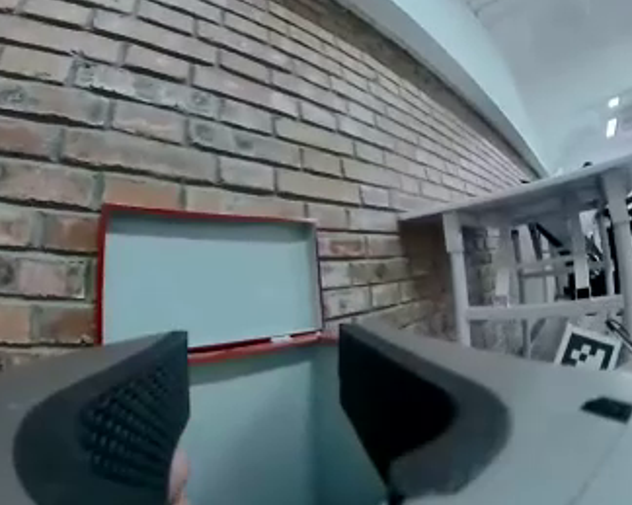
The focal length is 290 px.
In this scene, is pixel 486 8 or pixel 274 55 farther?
pixel 486 8

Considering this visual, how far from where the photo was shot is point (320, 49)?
2.185 feet

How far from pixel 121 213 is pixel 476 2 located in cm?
348.6

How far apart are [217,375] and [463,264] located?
0.572 metres

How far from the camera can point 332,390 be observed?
1.618 ft

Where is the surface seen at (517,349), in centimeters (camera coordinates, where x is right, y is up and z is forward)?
(106.4, -54.8, 146.9)

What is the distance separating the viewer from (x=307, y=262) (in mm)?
552

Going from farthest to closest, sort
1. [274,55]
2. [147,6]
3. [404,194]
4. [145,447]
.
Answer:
[404,194]
[274,55]
[147,6]
[145,447]

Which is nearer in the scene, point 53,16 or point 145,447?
point 145,447

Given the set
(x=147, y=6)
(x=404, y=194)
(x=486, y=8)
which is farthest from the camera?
(x=486, y=8)

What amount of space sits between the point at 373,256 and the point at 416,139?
0.504 m

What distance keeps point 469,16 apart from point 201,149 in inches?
108.53

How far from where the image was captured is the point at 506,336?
1335mm

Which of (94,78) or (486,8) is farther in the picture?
(486,8)

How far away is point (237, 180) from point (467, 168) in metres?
1.167

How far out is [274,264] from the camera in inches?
19.75

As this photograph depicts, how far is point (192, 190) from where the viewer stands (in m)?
0.409

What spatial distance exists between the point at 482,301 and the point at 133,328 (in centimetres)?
125.9

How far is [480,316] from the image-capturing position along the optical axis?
656 millimetres

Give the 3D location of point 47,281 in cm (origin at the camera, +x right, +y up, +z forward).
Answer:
(-31.5, -5.3, 27.3)

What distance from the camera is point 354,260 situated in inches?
25.36

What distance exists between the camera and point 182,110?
40.2cm

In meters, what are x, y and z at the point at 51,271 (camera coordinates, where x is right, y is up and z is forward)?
(-0.313, -0.041, 0.276)
